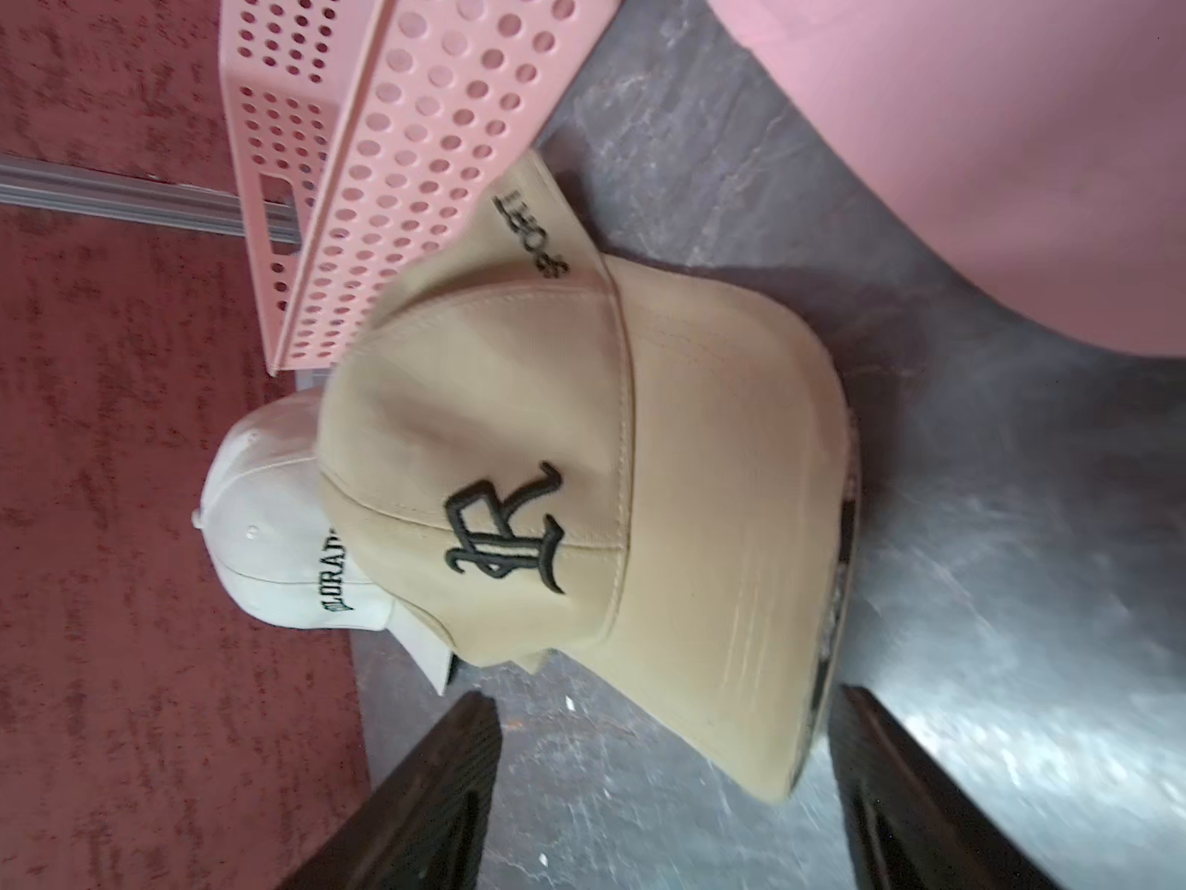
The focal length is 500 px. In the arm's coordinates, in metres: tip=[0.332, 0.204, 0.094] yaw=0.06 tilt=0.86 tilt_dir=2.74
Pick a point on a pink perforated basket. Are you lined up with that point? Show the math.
Pink perforated basket: pixel (387, 100)
Spot straight below the gripper: (801, 627)
Error right in the picture: about -0.163 m
Error up in the picture: about 0.160 m
Picture right, in the arm's axes = (cos(yaw), sin(yaw)) = (cos(0.06), sin(0.06)) = (0.998, 0.060)
Picture up, in the arm's axes = (-sin(yaw), cos(yaw)) = (-0.060, 0.998)
Move = error right * picture right + error up * picture up = -0.163 * (0.998, 0.060) + 0.160 * (-0.060, 0.998) = (-0.172, 0.150) m
Target = tip + move = (0.332, 0.204) + (-0.172, 0.150) = (0.160, 0.354) m
Length of the move = sqrt((-0.172)^2 + 0.150^2) = 0.228 m
Lined up (within 0.02 m)? 0.228 >= 0.02, so no
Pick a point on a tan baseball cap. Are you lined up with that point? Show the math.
Tan baseball cap: pixel (585, 418)
Spot straight below the gripper: (801, 627)
Error right in the picture: about -0.080 m
Error up in the picture: about 0.047 m
Picture right, in the arm's axes = (cos(yaw), sin(yaw)) = (cos(0.06), sin(0.06)) = (0.998, 0.060)
Picture up, in the arm's axes = (-sin(yaw), cos(yaw)) = (-0.060, 0.998)
Move = error right * picture right + error up * picture up = -0.080 * (0.998, 0.060) + 0.047 * (-0.060, 0.998) = (-0.083, 0.042) m
Target = tip + move = (0.332, 0.204) + (-0.083, 0.042) = (0.249, 0.246) m
Length of the move = sqrt((-0.083)^2 + 0.042^2) = 0.093 m
Lined up (within 0.02 m)? 0.093 >= 0.02, so no
